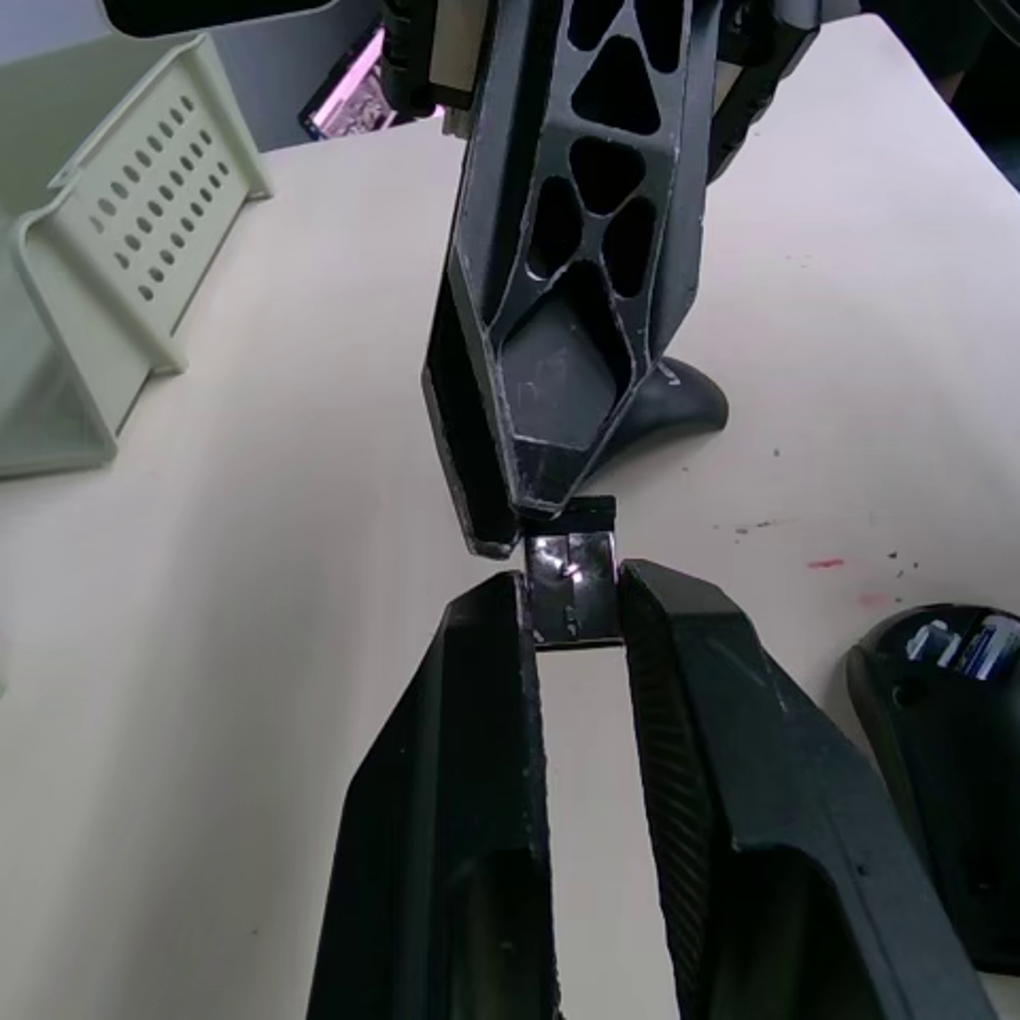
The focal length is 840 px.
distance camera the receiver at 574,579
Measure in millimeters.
Roughly 95 millimetres.
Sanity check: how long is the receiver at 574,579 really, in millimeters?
16 millimetres or so.
